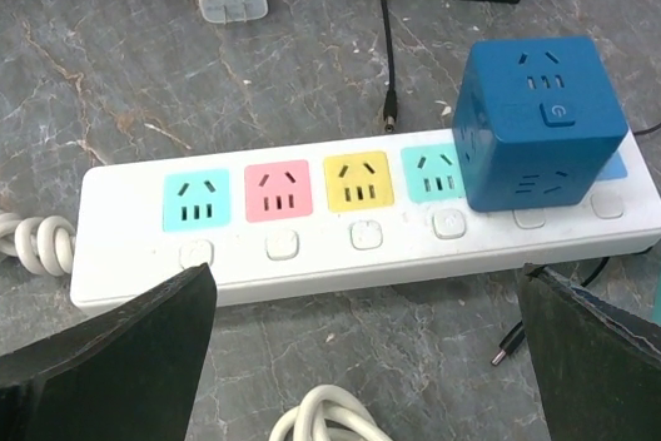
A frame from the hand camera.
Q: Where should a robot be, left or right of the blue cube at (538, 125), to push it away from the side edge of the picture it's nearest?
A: right
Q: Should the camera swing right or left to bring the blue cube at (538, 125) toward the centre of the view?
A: right
